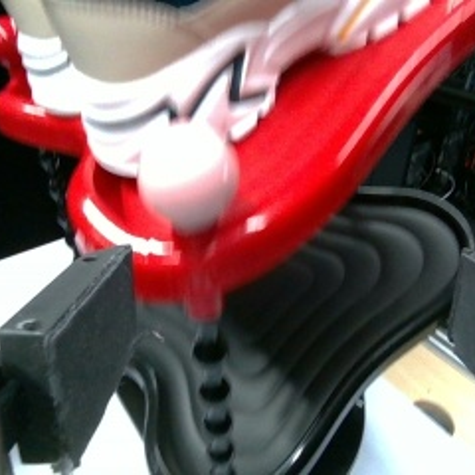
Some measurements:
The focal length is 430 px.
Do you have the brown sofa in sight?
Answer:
No.
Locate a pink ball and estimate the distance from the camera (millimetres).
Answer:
190,179, 120 mm
